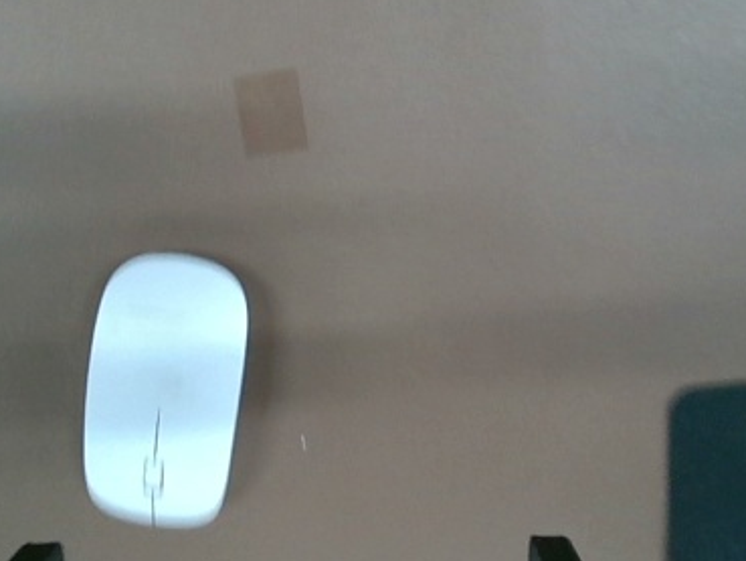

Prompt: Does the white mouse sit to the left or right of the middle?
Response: left

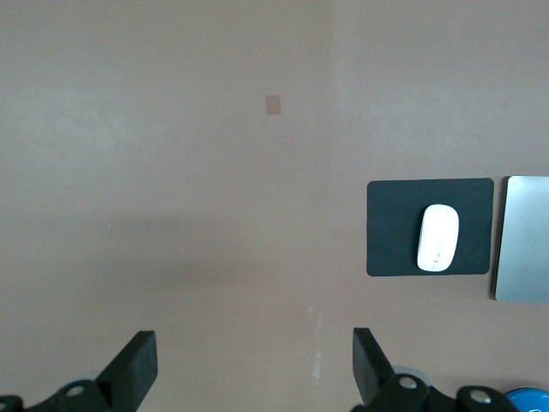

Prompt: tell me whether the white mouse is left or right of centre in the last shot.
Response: right

